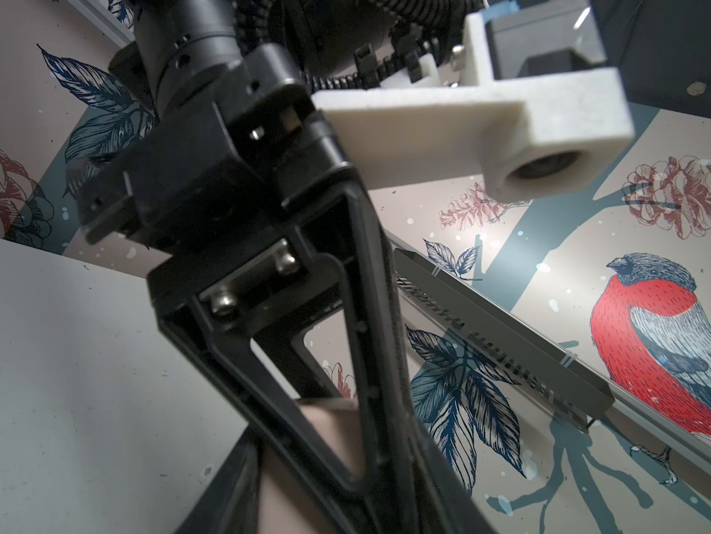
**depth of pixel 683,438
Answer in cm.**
roughly 48 cm

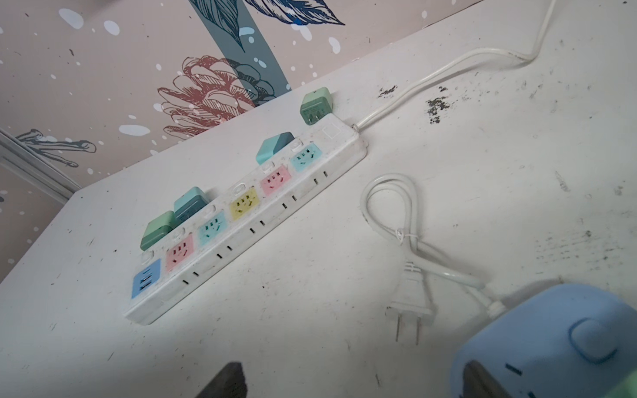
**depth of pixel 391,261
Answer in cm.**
roughly 23 cm

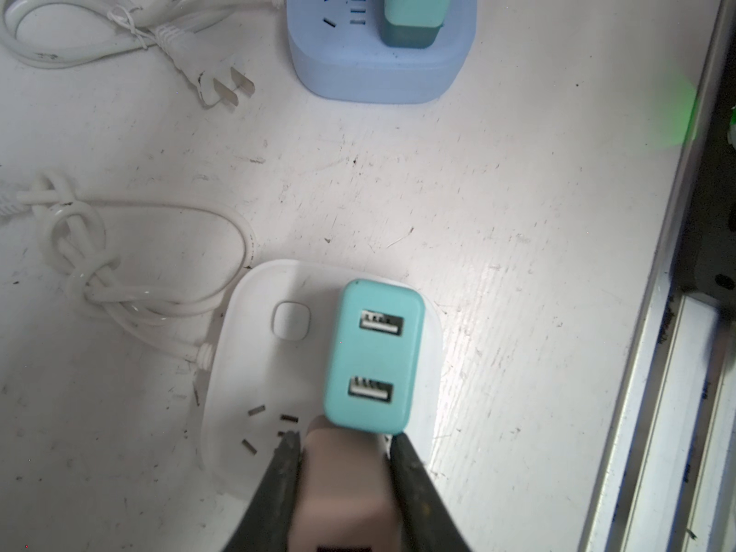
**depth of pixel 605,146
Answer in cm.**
roughly 19 cm

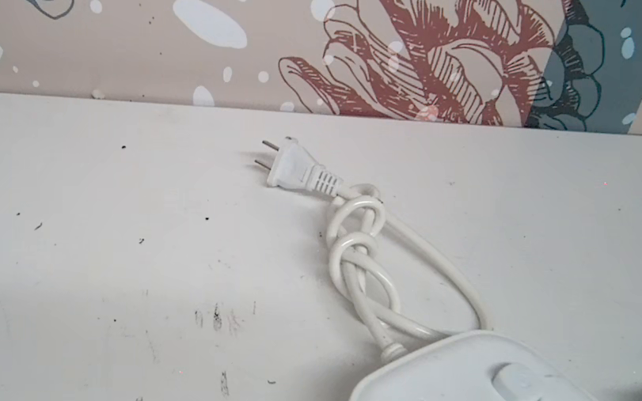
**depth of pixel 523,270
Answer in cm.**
roughly 34 cm

